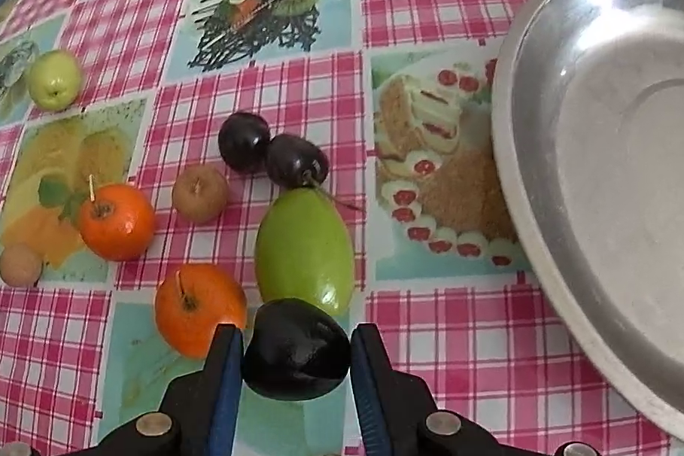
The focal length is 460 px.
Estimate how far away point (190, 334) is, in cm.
16.6
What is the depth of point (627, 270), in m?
0.14
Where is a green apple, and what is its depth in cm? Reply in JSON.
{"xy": [53, 80], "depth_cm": 26.3}
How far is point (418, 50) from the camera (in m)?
0.22
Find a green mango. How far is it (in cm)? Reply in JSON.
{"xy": [303, 243], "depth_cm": 16.1}
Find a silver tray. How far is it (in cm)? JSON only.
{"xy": [646, 60], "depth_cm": 17.2}
